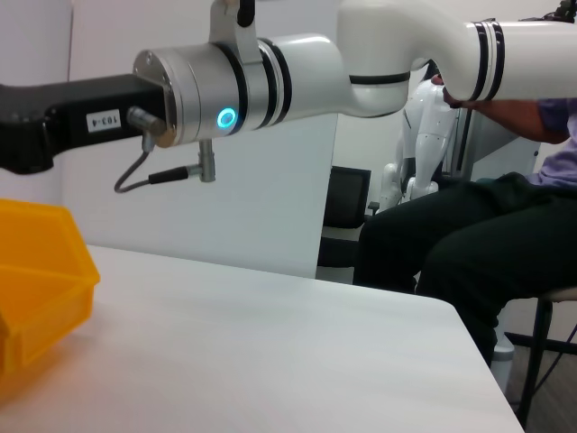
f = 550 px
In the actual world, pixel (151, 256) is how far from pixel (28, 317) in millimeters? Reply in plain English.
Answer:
The real-world distance between pixel (151, 256) and pixel (28, 317) is approximately 423 mm.
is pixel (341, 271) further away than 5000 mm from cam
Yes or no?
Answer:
no
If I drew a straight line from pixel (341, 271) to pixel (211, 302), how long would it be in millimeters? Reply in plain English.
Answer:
From pixel (341, 271) to pixel (211, 302) it is 1781 mm.
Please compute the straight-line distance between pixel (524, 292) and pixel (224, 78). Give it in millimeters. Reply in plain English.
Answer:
The distance of pixel (524, 292) from pixel (224, 78) is about 793 mm.
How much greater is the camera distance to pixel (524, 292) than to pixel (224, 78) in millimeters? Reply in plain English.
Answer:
Measured from the camera, pixel (524, 292) sits behind pixel (224, 78) by 590 mm.
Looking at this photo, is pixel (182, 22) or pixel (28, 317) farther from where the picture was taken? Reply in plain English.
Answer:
From the camera's viewpoint, the farther of pixel (182, 22) and pixel (28, 317) is pixel (182, 22).
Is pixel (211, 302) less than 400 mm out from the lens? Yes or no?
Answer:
no
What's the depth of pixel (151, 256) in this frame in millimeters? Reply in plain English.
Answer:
Looking through the camera, pixel (151, 256) is about 816 mm away.
